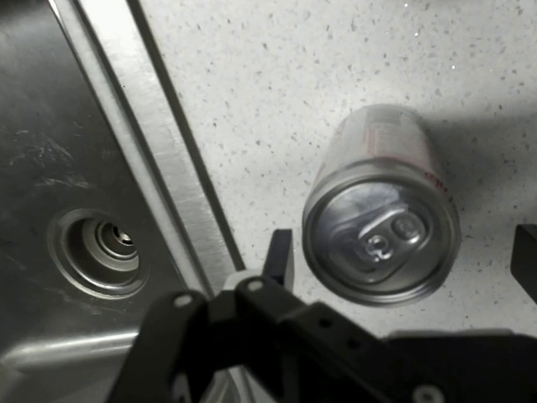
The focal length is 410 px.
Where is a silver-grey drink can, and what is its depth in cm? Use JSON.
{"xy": [381, 210], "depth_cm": 13.6}
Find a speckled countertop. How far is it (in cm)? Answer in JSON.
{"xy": [255, 101], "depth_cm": 23.1}
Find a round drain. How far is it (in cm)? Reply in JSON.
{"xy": [99, 254], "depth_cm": 49.5}
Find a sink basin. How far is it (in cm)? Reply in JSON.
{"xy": [15, 196], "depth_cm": 43.7}
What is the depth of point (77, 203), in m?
0.433
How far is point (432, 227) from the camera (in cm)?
13.6
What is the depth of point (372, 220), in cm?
13.7
